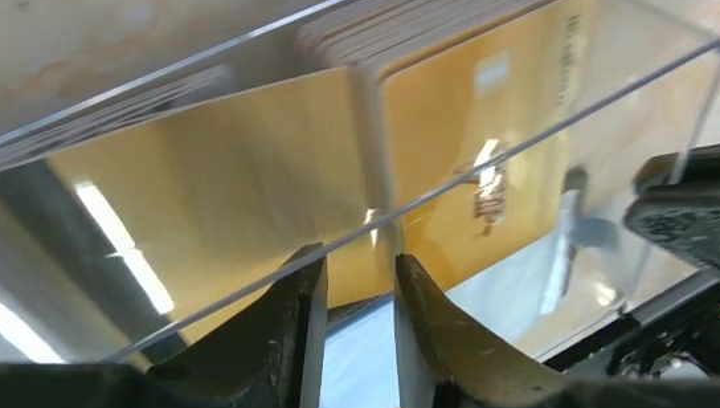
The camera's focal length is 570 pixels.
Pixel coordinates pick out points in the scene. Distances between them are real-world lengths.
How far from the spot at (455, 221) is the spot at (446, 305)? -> 5 centimetres
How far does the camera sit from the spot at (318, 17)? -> 13 centimetres
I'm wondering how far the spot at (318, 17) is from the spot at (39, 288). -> 9 centimetres
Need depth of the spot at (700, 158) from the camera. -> 13 centimetres
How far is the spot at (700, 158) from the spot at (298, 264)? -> 9 centimetres
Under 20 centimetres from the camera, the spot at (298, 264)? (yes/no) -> yes
